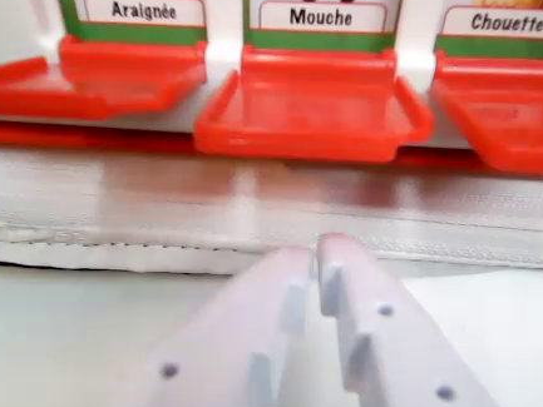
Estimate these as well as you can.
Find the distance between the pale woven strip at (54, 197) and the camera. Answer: about 3.7 in
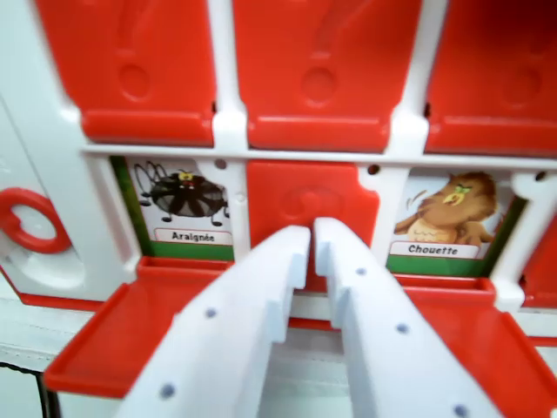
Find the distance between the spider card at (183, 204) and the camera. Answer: about 3.1 in
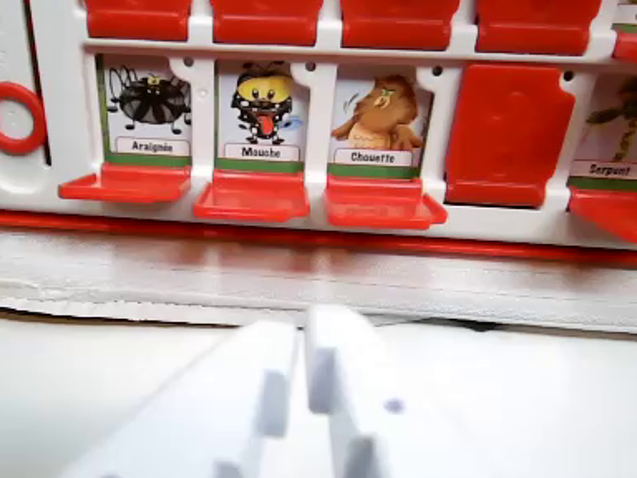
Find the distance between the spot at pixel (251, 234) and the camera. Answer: about 6.8 in
